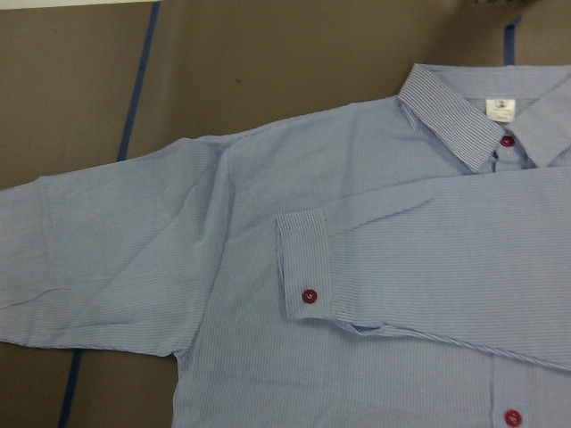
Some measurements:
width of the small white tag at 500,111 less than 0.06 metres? yes
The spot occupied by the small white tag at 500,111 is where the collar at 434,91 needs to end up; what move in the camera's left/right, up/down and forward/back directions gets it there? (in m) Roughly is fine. right: 0.06; down: 0.02; back: 0.01
